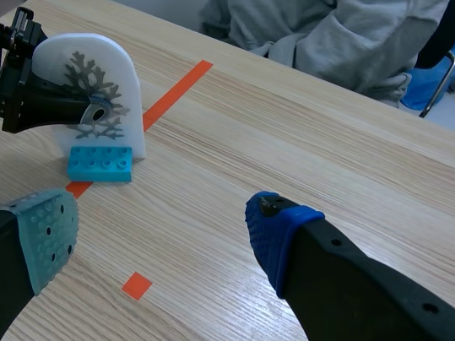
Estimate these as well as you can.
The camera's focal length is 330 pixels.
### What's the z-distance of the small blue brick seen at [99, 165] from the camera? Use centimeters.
~34.1 centimetres

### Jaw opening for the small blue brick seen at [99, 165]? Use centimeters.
~3.8 centimetres

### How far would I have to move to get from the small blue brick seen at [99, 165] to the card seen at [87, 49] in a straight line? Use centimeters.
~12.0 centimetres

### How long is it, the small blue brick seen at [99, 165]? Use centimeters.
~6.6 centimetres

